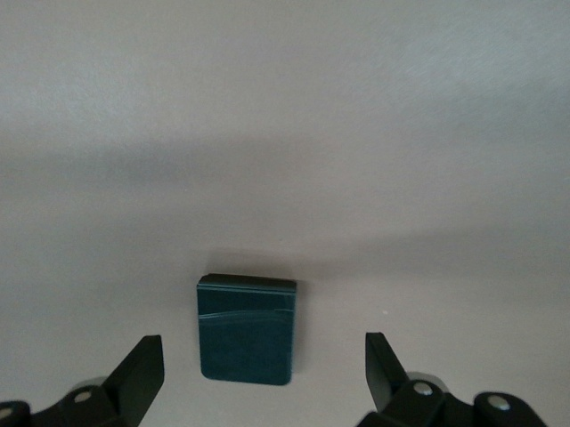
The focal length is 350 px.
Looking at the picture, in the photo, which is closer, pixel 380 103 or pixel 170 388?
pixel 380 103

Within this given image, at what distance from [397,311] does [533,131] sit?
5.81 inches

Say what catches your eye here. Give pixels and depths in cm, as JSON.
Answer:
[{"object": "small black phone", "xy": [247, 329], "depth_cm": 24.5}]

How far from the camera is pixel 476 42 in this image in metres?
0.200

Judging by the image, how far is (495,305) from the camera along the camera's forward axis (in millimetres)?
244

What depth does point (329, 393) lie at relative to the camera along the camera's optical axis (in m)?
0.278

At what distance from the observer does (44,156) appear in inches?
9.49

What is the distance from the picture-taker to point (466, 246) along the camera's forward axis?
23.4cm

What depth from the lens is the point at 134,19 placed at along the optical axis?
21.1 cm

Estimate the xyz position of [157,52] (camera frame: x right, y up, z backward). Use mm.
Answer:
(-82, 103, -216)

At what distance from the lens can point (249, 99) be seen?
0.719ft

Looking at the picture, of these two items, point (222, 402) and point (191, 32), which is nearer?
point (191, 32)

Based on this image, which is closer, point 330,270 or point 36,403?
point 330,270

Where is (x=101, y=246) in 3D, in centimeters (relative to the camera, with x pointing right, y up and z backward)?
(-14.0, -2.4, -25.8)

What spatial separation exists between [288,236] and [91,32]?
0.182 metres

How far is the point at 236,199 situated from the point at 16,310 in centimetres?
21.2

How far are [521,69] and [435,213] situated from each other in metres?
0.097

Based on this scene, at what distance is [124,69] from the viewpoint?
0.722ft
